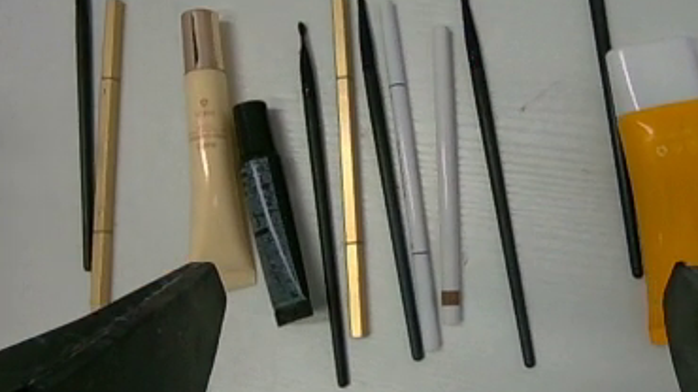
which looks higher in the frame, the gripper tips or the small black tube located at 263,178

the small black tube located at 263,178

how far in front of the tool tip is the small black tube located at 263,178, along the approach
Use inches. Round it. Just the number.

5

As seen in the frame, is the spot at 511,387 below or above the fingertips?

below

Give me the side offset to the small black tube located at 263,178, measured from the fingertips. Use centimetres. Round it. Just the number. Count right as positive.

-8

